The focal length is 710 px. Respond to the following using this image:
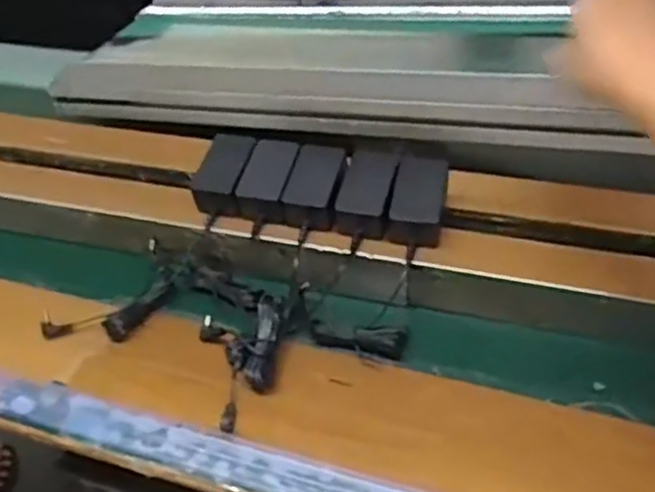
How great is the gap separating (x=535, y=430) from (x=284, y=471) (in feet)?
0.61

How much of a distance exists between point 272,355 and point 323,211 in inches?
5.10

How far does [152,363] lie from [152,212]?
16.5 centimetres

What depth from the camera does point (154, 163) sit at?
2.383 ft

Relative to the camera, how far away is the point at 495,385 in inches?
21.84

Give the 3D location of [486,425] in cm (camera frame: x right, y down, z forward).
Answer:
(11.9, 13.5, 53.9)

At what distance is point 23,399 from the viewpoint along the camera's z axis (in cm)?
56.1

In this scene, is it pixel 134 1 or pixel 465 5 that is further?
pixel 134 1

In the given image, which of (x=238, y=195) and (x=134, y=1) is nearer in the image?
(x=238, y=195)

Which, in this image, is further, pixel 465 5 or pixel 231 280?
pixel 465 5

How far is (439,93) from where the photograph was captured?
2.245ft

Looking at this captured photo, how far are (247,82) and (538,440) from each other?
0.44m

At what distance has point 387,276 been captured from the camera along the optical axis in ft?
1.94

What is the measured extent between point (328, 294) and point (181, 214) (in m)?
0.17

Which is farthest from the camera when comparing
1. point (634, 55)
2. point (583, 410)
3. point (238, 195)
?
point (238, 195)

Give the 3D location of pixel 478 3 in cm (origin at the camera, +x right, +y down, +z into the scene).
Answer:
(17.0, -27.3, 81.0)

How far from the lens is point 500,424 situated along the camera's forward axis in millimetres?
536

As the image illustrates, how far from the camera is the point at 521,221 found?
61.5 cm

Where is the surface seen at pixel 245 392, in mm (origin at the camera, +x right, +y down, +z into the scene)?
(-64, 113, 551)

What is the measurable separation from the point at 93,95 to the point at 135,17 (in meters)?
0.21

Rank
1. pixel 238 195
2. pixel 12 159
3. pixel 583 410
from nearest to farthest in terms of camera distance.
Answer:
1. pixel 583 410
2. pixel 238 195
3. pixel 12 159

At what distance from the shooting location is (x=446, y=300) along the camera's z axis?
61.8cm

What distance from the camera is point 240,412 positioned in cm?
54.3
